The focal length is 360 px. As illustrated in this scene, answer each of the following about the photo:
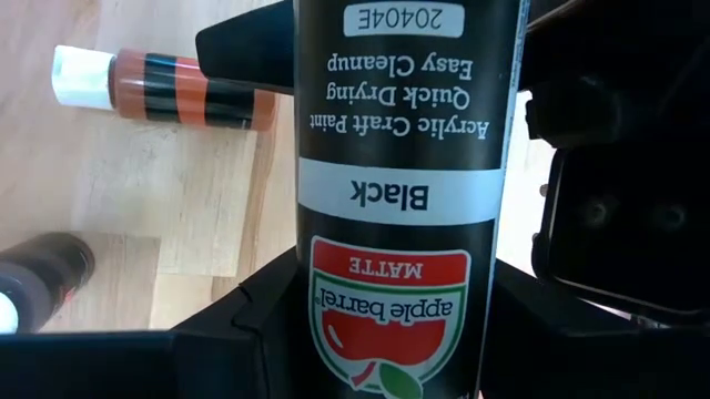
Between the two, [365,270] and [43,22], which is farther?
[43,22]

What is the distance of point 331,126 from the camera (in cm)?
6.3

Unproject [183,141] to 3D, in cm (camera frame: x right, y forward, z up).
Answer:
(-9.6, 20.3, 3.1)

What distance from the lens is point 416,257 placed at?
0.205 feet

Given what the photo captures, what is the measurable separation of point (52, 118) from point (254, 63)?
0.152 metres

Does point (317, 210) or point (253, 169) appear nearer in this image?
point (317, 210)

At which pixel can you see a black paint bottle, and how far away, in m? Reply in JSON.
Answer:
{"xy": [405, 166], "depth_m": 0.060}

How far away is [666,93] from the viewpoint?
0.252 feet

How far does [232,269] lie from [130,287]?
54 mm

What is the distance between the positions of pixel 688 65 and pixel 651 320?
5.8 cm

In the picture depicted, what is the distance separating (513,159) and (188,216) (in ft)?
0.817

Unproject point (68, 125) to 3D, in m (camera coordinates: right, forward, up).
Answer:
(-0.146, 0.182, 0.036)

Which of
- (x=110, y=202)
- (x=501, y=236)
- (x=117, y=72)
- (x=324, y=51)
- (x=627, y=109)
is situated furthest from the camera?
(x=501, y=236)

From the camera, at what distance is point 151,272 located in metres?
0.201

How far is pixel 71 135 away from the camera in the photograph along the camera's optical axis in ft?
0.600

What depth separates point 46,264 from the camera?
143 mm

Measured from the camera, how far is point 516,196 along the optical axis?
30.2cm

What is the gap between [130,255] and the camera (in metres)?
0.197
